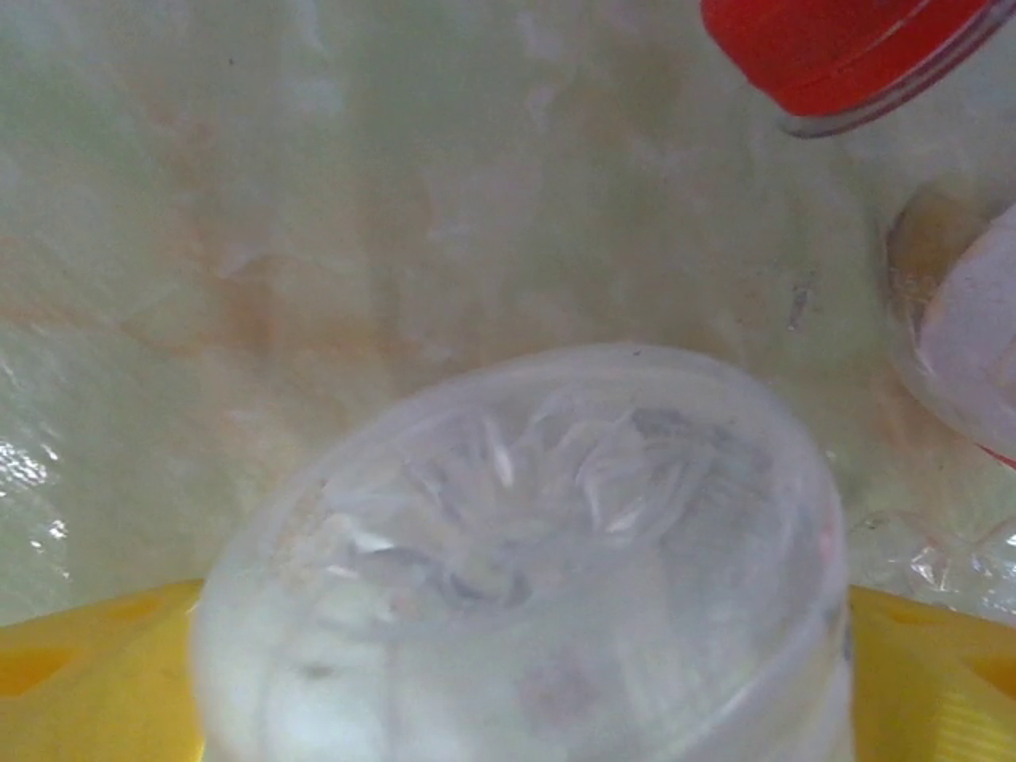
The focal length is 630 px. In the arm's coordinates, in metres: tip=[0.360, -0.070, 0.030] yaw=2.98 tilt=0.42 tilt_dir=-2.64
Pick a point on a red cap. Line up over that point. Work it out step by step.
Red cap: at (823, 56)
Where the gripper would land: (515, 575)
Offset right in the image ≈ 0.025 m
Offset up in the image ≈ 0.069 m
Image right, in the arm's axes = (cos(yaw), sin(yaw)) = (cos(2.98), sin(2.98)) = (-0.987, 0.161)
Image up, in the arm's axes = (-sin(yaw), cos(yaw)) = (-0.161, -0.987)
Move = offset right * image right + offset up * image up = 0.025 * (-0.987, 0.161) + 0.069 * (-0.161, -0.987) = (-0.036, -0.064) m
New position = tip + move = (0.360, -0.070) + (-0.036, -0.064) = (0.324, -0.134) m
Length of the move = sqrt((-0.036)^2 + (-0.064)^2) = 0.073 m
Lined up before moving (within 0.02 m)? 0.073 >= 0.02, so no
